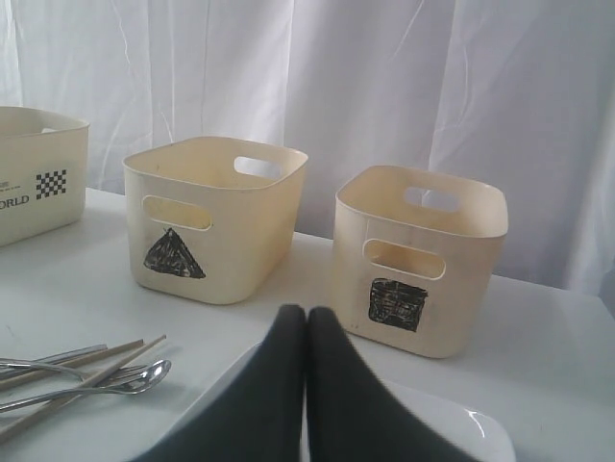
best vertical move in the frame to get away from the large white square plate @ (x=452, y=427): up
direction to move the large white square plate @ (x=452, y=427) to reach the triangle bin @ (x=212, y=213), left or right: left
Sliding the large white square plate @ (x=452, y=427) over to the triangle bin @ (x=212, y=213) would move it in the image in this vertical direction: up.
